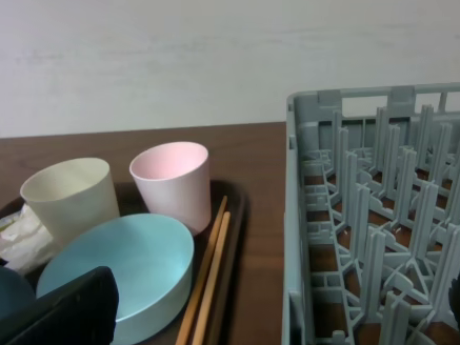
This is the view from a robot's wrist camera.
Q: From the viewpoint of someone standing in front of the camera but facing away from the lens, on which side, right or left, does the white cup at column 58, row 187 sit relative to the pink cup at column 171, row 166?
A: left
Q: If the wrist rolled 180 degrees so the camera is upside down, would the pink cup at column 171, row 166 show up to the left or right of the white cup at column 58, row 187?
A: left
